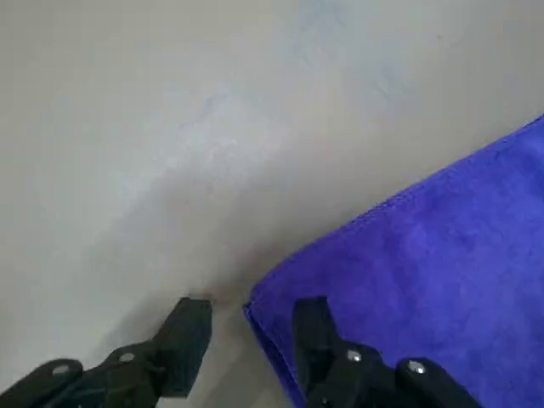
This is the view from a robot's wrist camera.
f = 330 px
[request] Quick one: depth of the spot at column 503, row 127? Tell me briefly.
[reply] Maybe 19.9cm.
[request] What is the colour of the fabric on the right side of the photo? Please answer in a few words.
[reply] Bluish purple.
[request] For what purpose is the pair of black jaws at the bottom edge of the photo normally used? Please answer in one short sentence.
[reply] They are normally used to grasp and hold objects.
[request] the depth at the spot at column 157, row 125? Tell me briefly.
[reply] About 17.0cm.
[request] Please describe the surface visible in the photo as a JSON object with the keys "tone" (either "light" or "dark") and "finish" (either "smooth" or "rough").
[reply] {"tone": "light", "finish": "smooth"}
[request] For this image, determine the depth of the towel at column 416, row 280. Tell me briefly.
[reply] About 18.7cm.
